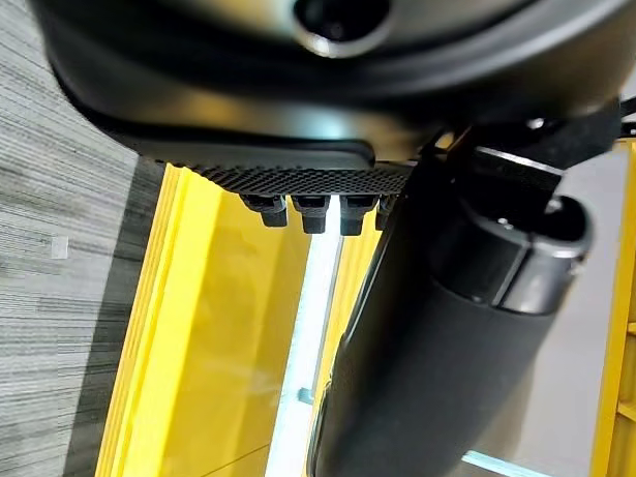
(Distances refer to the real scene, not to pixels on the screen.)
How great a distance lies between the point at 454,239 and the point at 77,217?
2.463ft

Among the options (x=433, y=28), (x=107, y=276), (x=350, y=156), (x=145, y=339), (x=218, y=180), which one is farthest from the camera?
(x=107, y=276)

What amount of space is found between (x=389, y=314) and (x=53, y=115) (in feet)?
2.40

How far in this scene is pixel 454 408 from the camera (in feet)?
0.24

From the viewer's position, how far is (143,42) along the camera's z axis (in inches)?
1.85

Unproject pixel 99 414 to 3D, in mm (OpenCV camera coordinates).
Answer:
(-482, 391, 708)

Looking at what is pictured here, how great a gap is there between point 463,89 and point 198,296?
66.5 cm

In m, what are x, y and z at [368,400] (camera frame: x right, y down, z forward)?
(0.014, 0.044, 0.082)

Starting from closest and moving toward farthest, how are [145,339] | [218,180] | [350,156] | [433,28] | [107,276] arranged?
[433,28]
[350,156]
[218,180]
[145,339]
[107,276]

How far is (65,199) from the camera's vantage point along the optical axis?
0.61 meters

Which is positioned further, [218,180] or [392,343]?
[218,180]

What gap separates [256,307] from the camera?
2.642 ft

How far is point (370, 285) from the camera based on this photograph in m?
0.08

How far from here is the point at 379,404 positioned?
0.263ft

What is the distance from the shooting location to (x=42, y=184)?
0.58m

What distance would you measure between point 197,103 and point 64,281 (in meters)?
0.74

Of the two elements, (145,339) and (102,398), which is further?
(102,398)

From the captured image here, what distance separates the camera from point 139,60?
0.161ft

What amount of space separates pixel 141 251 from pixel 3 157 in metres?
0.28

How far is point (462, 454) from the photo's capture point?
81 mm

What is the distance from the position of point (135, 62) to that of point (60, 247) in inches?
28.44

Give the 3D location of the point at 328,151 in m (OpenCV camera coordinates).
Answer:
(0.002, -0.017, 0.064)

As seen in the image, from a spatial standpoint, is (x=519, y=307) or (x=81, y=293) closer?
(x=519, y=307)
